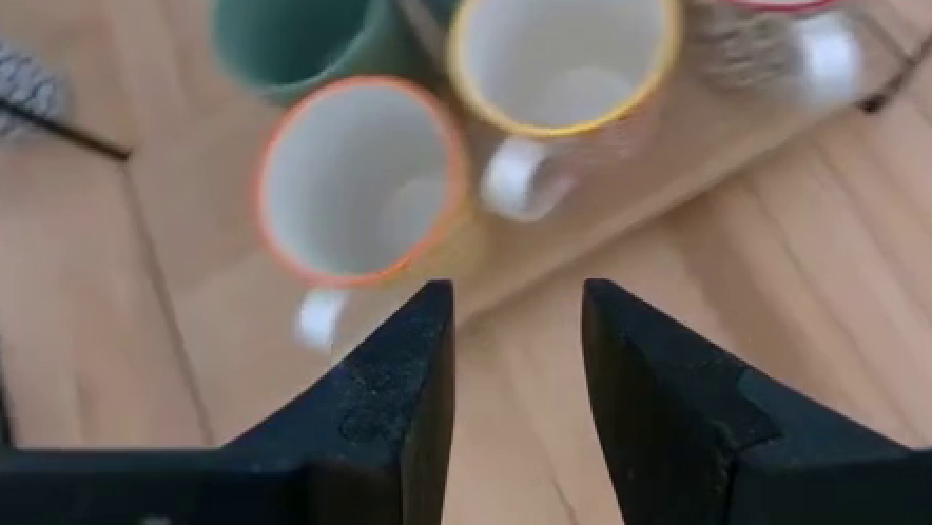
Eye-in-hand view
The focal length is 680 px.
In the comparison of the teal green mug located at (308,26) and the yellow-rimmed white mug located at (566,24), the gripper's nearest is the yellow-rimmed white mug.
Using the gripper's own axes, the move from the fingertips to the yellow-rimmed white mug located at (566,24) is 1.3 inches to the right, 0.8 inches up and 7.6 inches forward.
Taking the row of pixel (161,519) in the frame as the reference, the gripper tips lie above it.
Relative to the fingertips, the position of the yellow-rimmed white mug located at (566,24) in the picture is higher.
